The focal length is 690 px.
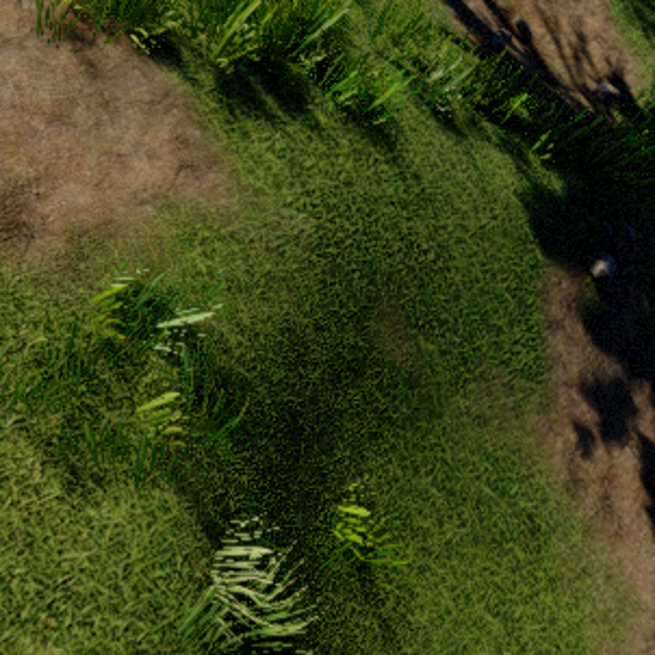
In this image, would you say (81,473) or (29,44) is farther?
(29,44)

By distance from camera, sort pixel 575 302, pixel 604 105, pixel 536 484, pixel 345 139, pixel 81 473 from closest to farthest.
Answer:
pixel 81 473
pixel 345 139
pixel 536 484
pixel 575 302
pixel 604 105

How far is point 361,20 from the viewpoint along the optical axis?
7.29m

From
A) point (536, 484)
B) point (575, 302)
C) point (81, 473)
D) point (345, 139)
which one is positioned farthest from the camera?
point (575, 302)

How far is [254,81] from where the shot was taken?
17.8 feet

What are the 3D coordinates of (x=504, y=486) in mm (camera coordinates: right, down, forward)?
(1496, 1410, 6413)

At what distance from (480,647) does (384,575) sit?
1.08 meters

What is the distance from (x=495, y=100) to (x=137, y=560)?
6.11 m

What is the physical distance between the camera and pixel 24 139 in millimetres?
4128

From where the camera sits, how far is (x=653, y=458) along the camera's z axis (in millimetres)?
7844

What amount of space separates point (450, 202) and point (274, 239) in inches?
85.0

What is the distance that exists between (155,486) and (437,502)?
2.90m

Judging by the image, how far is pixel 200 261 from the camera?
14.9 feet

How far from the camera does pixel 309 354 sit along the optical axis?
506 cm

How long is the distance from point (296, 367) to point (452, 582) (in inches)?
88.7

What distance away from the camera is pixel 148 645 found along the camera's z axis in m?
3.27

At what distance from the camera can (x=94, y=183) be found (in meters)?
4.30

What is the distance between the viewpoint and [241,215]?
4.92 m

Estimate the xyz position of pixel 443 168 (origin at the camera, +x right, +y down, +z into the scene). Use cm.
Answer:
(101, -145, 664)

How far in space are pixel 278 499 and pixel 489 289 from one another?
3.17 metres

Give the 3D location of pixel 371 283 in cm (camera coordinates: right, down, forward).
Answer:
(31, -35, 565)

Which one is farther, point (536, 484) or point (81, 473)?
point (536, 484)

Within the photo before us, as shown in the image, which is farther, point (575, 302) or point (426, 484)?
point (575, 302)
